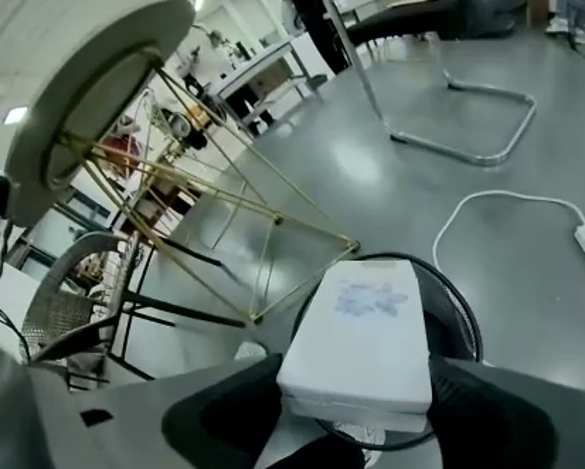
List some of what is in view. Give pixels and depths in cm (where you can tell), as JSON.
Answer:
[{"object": "wicker chair", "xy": [80, 298]}, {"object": "white box", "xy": [356, 333], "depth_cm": 9.2}]

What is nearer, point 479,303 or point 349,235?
point 479,303

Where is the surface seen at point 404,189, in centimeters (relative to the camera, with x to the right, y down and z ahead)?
(34.5, -15.2, 61.1)

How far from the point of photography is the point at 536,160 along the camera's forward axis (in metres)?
0.368

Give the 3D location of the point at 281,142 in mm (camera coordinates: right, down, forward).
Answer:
(-88, -585, 1361)

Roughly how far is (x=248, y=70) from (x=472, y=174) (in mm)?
1617

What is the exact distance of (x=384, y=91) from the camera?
1039 millimetres

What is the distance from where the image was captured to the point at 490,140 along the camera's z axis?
1.629 ft

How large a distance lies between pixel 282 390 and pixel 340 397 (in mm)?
25

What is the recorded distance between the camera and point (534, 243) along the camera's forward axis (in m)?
0.296

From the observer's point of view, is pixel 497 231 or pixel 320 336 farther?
pixel 497 231

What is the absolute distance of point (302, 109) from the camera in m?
1.523

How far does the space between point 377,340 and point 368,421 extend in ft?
0.121

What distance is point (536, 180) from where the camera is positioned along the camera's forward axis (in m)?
0.349

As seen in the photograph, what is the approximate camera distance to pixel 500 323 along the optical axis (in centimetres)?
28.0

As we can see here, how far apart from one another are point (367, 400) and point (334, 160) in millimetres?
941

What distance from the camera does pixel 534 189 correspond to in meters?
0.343
